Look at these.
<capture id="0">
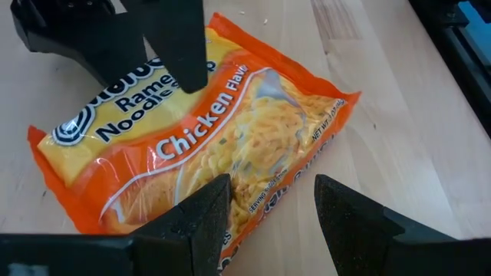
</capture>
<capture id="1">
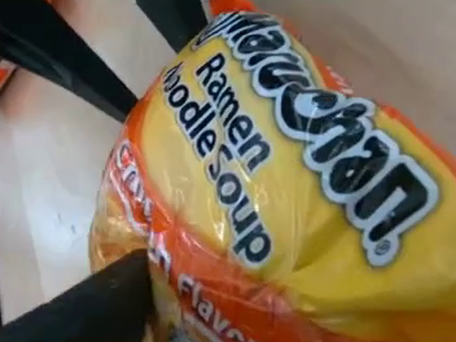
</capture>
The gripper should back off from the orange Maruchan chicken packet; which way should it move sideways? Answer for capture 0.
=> right
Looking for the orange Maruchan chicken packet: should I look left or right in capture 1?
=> right
